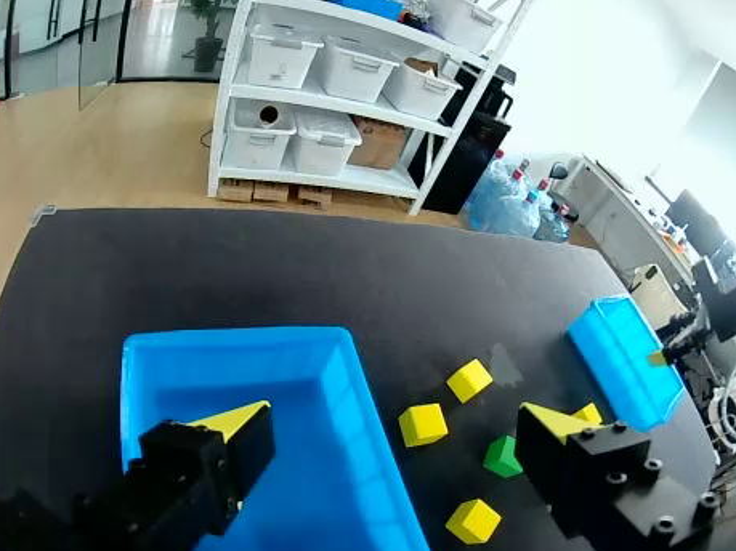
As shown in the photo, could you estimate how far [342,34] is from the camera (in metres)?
1.40

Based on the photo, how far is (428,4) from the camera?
121.0 cm

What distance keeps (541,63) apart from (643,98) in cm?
136.6

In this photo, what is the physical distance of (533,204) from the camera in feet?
5.43

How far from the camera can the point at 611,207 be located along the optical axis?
253.2 centimetres

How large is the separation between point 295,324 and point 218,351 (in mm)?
115

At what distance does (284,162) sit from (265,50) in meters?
0.59

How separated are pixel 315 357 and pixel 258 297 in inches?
4.23

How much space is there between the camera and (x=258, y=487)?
21.0 cm

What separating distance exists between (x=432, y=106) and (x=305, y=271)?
1.37 m

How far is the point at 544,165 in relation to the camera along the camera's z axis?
2478 millimetres

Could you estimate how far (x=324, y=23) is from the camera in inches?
52.71

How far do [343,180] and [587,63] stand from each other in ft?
7.05

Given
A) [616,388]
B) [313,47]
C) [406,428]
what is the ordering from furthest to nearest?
[313,47] → [616,388] → [406,428]

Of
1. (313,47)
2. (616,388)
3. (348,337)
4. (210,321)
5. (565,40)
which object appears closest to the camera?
(348,337)

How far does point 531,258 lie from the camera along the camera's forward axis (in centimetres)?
58.9

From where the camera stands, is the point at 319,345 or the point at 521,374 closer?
the point at 319,345

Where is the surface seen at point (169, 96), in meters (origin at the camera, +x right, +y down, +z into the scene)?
(-1.590, -1.405, 2.049)

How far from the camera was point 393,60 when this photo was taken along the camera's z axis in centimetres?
129.4

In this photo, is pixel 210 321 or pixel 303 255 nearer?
pixel 210 321

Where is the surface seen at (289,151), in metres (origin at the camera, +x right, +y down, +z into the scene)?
(-0.391, -0.608, 1.551)

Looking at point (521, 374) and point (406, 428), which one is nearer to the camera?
point (406, 428)

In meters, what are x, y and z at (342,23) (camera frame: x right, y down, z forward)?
(-0.157, -1.278, 1.358)
